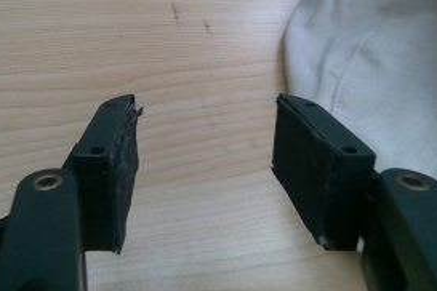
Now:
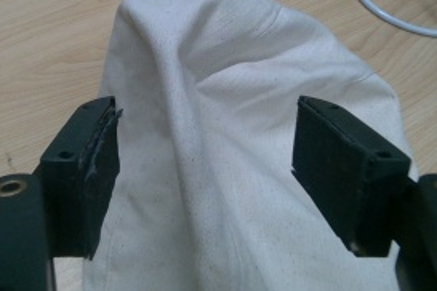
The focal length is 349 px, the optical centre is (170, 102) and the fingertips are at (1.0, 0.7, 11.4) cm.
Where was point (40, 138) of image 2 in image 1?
[235, 19]
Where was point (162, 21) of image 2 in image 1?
out of view
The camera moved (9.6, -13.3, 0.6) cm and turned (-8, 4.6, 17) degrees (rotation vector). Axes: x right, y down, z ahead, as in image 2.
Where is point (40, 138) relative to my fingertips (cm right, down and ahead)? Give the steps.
Match in image 1: (235, 19)
Lens distortion: small
With the camera's turn undone = (235, 19) rotated by (8, -4.6, -17) degrees = (174, -45)
Disparity in y = -45 − 138 = -183 px
Pixels from centre = -45 − 102 = -147 px
Depth = (focal length × move down − pixels from centre × move ahead) ÷ disparity = (349 × (-13.3) − (-147) × 0.6) ÷ (-183) = (-4641.7 − (-88.2)) ÷ (-183) = -4553.5 ÷ (-183) = 24.9 cm
Right of the camera = (x − centre x) × depth ÷ focal length = (40 − 170) × 24.9 ÷ 349 = -9.3 cm
Down from the camera = (y − centre y) × depth ÷ focal length = (138 − 102) × 24.9 ÷ 349 = 2.6 cm
Offset = (right, down, depth) − fingertips = (-9.3, 2.6, 24.9) − (1.0, 0.7, 11.4) = (-10.3, 1.9, 13.5) cm
Is that point where the fingertips would close? no
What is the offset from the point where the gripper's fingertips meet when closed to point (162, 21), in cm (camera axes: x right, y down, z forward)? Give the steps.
Match in image 1: out of view, so can't triangulate
Depth ≈ 15.8 cm
Right of the camera = (x − centre x) × depth ÷ focal length = (162 − 170) × 15.8 ÷ 349 = -0.4 cm
Down from the camera = (y − centre y) × depth ÷ focal length = (21 − 102) × 15.8 ÷ 349 = -3.7 cm
Offset = (right, down, depth) − fingertips = (-0.4, -3.7, 15.8) − (1.0, 0.7, 11.4) = (-1.4, -4.4, 4.4) cm
Is that point where the fingertips would close? no
